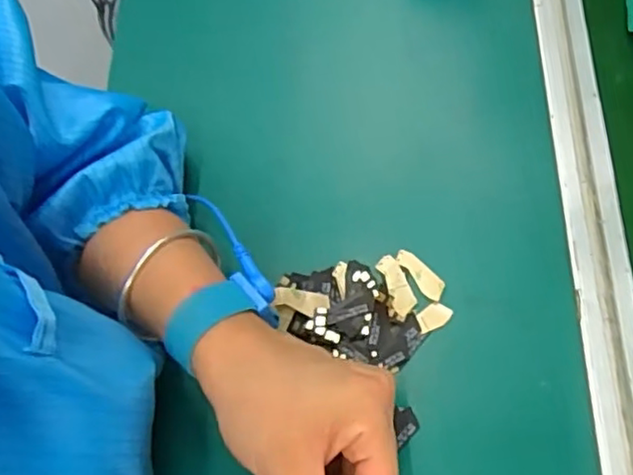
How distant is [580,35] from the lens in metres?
0.413

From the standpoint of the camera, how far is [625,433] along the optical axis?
0.336m

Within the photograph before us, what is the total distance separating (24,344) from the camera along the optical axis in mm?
247

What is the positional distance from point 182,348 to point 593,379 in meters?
0.225

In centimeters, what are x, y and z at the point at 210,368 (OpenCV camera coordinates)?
(-4.3, 5.8, 30.1)

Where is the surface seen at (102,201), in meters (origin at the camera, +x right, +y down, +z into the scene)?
(-0.104, -0.020, 0.348)

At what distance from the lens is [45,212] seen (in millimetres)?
332

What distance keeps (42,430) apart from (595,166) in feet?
1.081

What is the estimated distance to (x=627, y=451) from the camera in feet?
1.092

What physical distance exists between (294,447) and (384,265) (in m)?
0.137

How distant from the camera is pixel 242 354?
296 millimetres

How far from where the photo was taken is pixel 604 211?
0.375 meters

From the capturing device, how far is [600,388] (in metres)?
0.342

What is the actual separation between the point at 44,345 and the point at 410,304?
0.194 metres

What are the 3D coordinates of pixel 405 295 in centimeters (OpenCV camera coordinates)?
(5.7, 3.4, 37.4)

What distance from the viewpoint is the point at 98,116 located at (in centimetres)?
34.7
